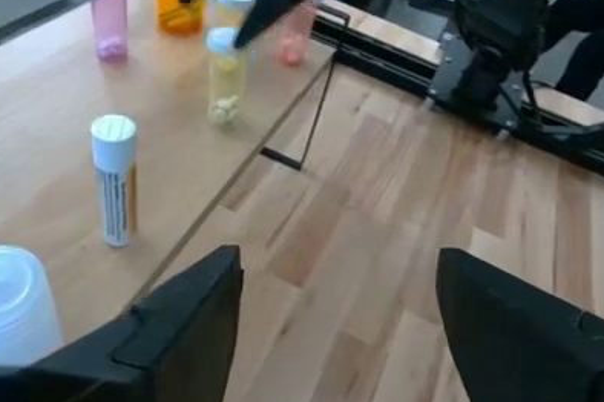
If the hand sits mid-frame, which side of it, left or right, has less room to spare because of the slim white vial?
left

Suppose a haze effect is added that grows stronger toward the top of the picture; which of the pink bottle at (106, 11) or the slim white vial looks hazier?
the pink bottle

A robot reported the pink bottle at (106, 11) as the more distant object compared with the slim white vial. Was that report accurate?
yes

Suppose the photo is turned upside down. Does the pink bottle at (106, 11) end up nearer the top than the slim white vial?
no

